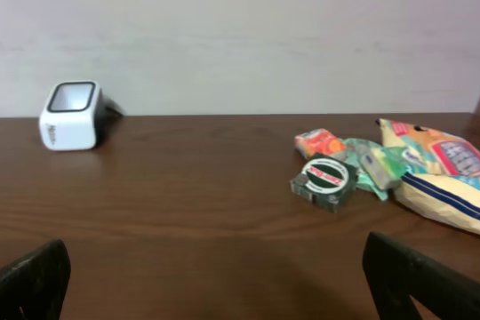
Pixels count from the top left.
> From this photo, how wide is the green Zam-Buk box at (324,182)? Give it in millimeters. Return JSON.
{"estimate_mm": 64}
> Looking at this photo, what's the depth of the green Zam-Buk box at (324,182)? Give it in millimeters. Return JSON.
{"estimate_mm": 360}
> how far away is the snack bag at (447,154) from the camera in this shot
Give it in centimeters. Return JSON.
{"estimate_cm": 38.6}
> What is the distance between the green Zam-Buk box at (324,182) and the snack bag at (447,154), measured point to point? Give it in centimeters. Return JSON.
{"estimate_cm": 18.3}
